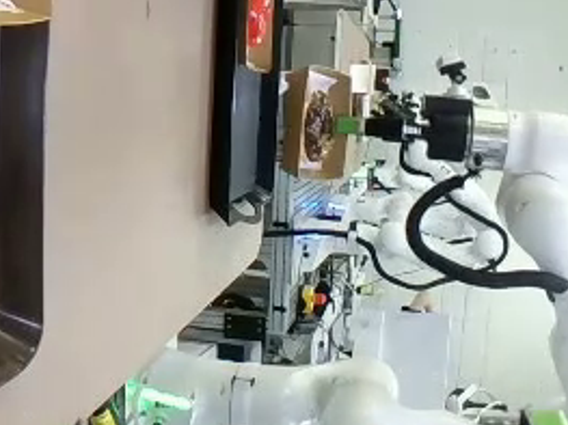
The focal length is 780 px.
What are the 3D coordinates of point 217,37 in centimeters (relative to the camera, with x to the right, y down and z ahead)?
(-8.2, -21.3, 93.6)

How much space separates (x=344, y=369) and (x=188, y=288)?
1.304ft

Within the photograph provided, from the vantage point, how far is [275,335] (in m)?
2.801

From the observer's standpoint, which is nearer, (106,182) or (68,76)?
(68,76)

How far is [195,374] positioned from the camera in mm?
1182

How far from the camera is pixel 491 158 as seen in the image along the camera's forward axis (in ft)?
3.294

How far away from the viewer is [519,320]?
4041mm

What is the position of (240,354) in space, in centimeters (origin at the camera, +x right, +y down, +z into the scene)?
(-16.0, 52.6, 285.3)

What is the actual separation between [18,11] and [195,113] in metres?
0.455

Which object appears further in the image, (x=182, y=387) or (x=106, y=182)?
(x=182, y=387)

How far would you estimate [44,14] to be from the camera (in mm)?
448

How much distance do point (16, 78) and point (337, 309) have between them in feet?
9.123

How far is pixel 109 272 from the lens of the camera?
0.663 m

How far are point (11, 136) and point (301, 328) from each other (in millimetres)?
2529

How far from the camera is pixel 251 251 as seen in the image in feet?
4.012

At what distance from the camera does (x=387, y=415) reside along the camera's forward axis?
1.096 metres

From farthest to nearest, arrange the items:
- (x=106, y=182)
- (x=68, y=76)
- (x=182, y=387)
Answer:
(x=182, y=387) → (x=106, y=182) → (x=68, y=76)

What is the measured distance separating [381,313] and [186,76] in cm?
221.9

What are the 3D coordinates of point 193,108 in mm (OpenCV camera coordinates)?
(-102, -116, 870)

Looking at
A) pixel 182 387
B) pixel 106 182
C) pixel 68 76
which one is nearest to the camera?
pixel 68 76

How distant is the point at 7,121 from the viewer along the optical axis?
0.465 m

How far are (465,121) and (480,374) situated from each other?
3.407 m
